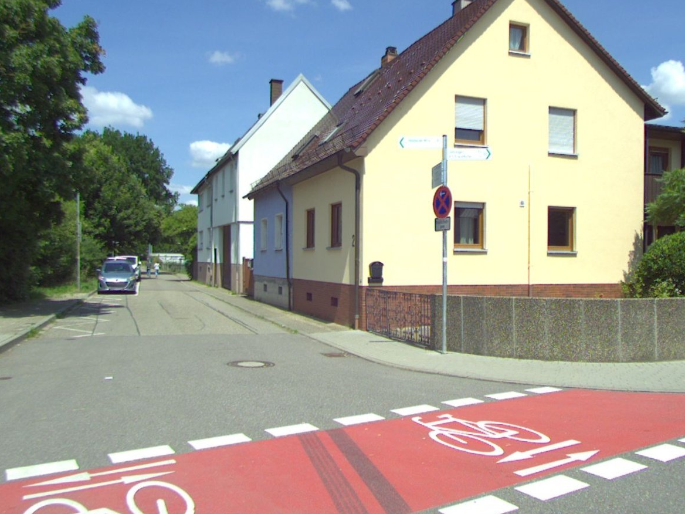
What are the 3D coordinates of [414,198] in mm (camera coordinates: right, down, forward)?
(1820, -1419, 14725)

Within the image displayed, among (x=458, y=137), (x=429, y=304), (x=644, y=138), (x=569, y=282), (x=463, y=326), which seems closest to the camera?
(x=463, y=326)

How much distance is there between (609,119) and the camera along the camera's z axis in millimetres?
16850

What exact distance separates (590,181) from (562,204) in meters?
1.09

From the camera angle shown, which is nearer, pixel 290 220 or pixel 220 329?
pixel 220 329

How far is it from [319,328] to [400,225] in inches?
127

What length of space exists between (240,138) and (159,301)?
30.1 feet

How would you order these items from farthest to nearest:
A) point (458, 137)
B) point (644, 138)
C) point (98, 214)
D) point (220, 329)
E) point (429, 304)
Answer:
point (98, 214)
point (644, 138)
point (458, 137)
point (220, 329)
point (429, 304)

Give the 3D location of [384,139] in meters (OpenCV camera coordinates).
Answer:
(1.04, -2.81, 14.46)

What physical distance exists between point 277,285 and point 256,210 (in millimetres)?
4300

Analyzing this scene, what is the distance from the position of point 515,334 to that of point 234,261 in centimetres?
2219

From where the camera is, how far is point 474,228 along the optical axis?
15971mm

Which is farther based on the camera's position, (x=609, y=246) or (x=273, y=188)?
(x=273, y=188)

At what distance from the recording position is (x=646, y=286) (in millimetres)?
12091

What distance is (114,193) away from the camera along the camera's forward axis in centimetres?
4989

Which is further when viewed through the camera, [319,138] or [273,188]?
[273,188]

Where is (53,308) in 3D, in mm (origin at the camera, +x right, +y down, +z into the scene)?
(-9051, 1538, 18238)

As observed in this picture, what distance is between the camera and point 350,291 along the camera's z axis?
15.1 m

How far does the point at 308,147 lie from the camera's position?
68.3ft

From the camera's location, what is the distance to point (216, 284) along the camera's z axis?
1371 inches

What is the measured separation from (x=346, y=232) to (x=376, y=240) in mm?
1197

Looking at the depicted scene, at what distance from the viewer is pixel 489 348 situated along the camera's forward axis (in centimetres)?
993

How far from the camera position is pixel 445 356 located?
9815 mm
